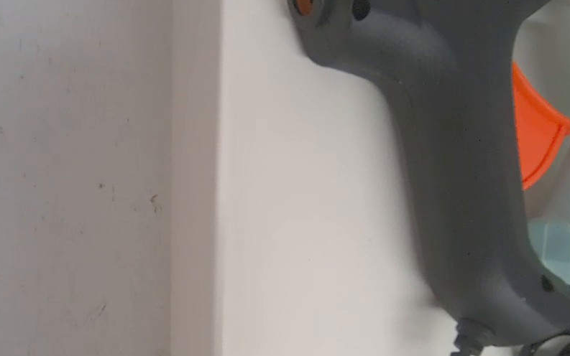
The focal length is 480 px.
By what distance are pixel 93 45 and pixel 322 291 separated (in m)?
0.11

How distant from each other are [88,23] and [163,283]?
85mm

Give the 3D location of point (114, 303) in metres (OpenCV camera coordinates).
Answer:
(-0.054, 0.038, 0.144)

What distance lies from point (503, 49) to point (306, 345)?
0.11 meters

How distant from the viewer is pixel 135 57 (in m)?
0.16

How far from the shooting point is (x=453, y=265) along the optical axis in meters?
0.17

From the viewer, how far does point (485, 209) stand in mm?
168

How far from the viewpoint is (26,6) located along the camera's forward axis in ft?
0.49

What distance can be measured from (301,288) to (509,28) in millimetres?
101

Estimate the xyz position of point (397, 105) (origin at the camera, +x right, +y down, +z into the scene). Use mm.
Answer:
(34, -20, 174)

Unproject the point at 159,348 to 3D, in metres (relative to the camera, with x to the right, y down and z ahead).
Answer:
(-0.040, 0.052, 0.148)

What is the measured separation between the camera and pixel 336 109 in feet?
0.58

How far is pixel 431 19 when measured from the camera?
16.5cm

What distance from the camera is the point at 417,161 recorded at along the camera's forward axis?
0.569 ft

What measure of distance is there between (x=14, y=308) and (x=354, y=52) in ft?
0.42

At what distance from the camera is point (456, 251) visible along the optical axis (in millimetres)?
168

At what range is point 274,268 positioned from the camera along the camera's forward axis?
6.34 inches
